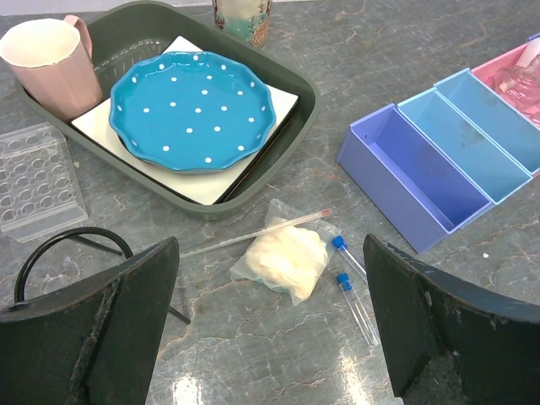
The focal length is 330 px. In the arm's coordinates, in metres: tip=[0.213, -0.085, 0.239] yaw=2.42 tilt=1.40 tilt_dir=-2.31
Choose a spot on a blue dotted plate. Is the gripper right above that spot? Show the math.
Blue dotted plate: at (191, 111)
Where the gripper would land: (255, 330)
Error right in the image ≈ -0.087 m
Error up in the image ≈ 0.251 m
Image right, in the arm's axes = (cos(yaw), sin(yaw)) = (cos(2.42), sin(2.42)) = (-0.751, 0.661)
Image up, in the arm's axes = (-sin(yaw), cos(yaw)) = (-0.661, -0.751)
Move = error right * image right + error up * image up = -0.087 * (-0.751, 0.661) + 0.251 * (-0.661, -0.751) = (-0.101, -0.246) m
Goal = tip + move = (0.213, -0.085) + (-0.101, -0.246) = (0.112, -0.331) m
Distance to move = sqrt((-0.101)^2 + (-0.246)^2) = 0.266 m
Lined up (within 0.02 m)? 0.266 >= 0.02, so no
